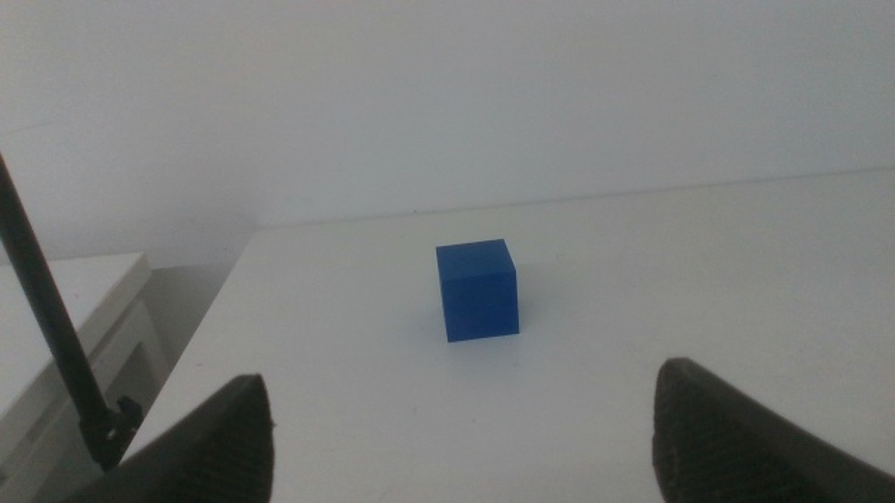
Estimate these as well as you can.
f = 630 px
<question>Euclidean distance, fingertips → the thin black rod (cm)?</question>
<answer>The thin black rod is 37.4 centimetres away.</answer>
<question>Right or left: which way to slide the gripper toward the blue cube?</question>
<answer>Right!</answer>
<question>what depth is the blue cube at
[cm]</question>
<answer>41.8 centimetres.</answer>
